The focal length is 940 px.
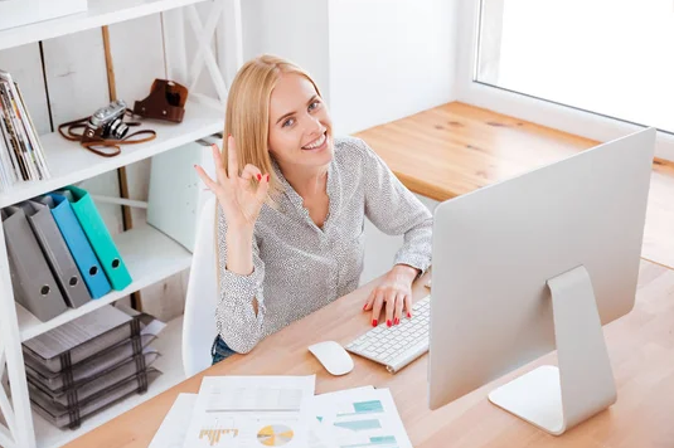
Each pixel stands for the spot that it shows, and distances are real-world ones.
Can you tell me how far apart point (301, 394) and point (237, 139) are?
1.95 feet

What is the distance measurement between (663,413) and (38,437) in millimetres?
1758

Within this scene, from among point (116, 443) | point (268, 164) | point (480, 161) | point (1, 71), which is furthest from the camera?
point (480, 161)

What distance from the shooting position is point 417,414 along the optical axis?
1.61 metres

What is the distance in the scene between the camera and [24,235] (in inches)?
94.6

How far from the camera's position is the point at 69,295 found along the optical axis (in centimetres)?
252

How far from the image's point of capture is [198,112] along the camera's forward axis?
2.80 meters

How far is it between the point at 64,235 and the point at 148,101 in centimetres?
49

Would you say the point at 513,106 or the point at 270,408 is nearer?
the point at 270,408

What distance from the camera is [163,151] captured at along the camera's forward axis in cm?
272

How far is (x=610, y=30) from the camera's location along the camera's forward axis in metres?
2.77

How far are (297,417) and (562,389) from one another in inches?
17.4

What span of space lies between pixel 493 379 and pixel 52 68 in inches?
65.7

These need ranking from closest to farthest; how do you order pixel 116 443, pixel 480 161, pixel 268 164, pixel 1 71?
pixel 116 443 < pixel 268 164 < pixel 1 71 < pixel 480 161

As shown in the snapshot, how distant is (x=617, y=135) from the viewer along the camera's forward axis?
2801 millimetres

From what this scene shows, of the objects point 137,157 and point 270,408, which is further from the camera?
point 137,157

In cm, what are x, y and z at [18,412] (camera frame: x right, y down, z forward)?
(-84, 50, 249)

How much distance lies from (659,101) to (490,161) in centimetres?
51

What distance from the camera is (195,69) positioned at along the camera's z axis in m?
2.87

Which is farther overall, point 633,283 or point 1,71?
point 1,71

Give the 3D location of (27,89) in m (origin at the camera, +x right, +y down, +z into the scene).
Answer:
(-0.86, -0.37, 2.62)

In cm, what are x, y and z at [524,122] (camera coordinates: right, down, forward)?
(60, -33, 302)

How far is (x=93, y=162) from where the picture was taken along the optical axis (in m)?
2.45
